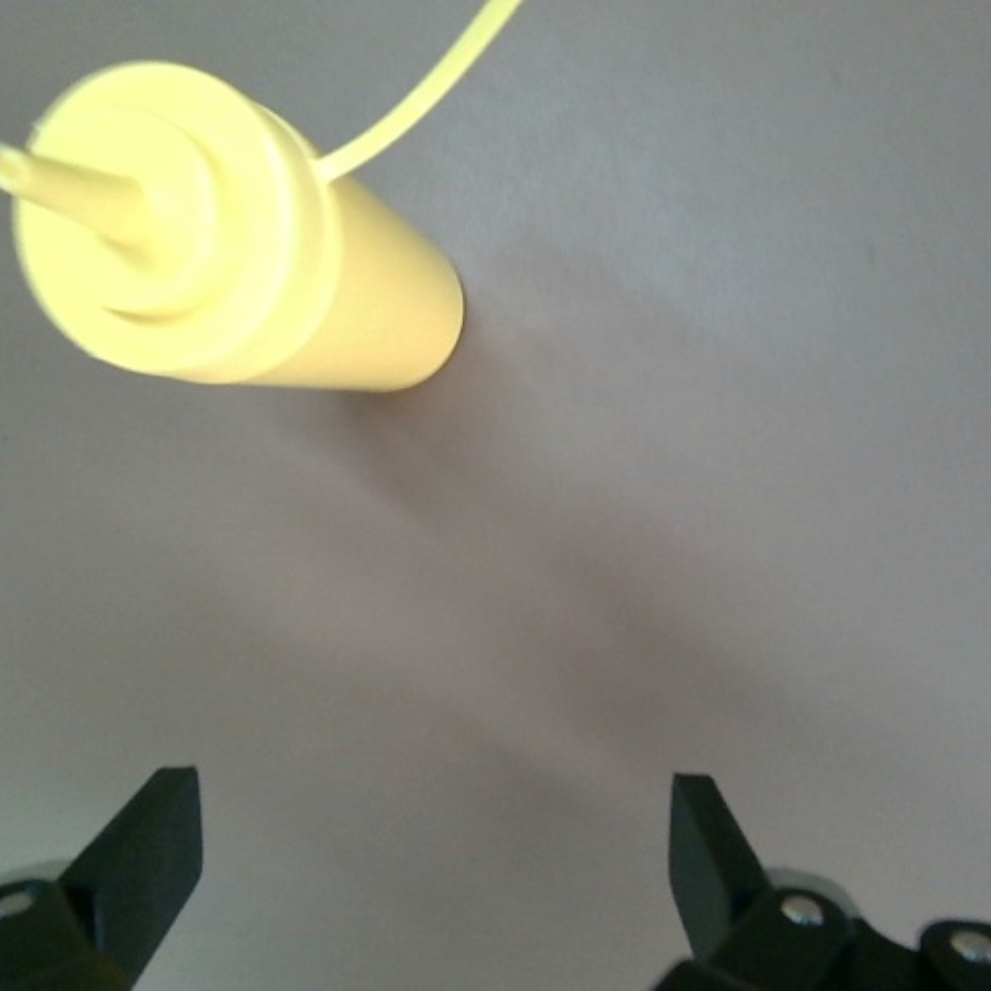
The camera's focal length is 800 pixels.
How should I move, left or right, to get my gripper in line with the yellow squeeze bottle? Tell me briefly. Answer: Left for the yellow squeeze bottle.
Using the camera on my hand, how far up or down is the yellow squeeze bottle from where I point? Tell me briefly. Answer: Jog 108 millimeters up.
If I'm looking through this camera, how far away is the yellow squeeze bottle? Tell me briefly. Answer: The depth is 149 millimeters.
